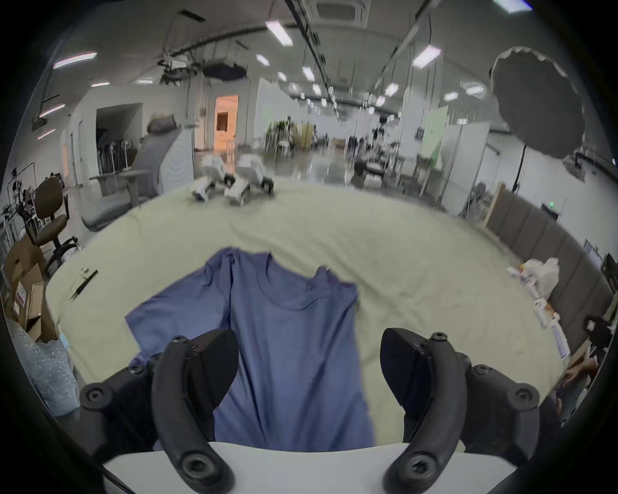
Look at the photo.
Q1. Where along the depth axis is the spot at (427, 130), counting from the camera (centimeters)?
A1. about 313.6 centimeters

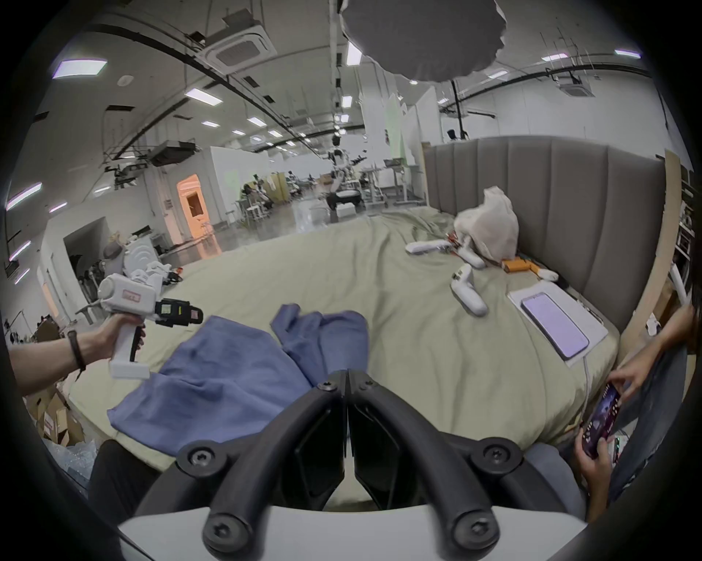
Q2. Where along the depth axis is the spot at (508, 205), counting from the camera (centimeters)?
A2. about 40.9 centimeters

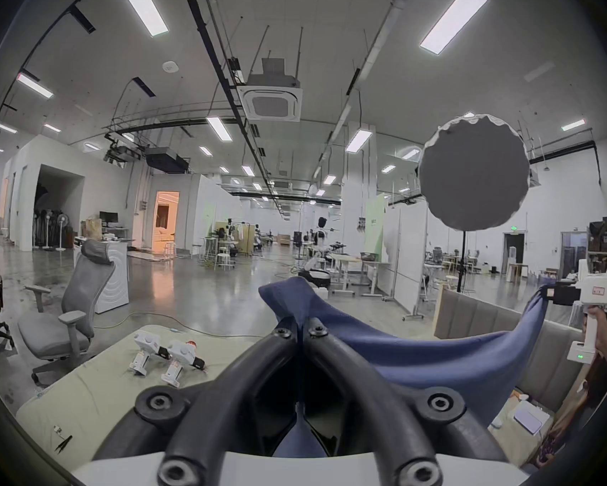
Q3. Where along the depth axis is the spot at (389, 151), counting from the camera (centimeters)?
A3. about 615.1 centimeters

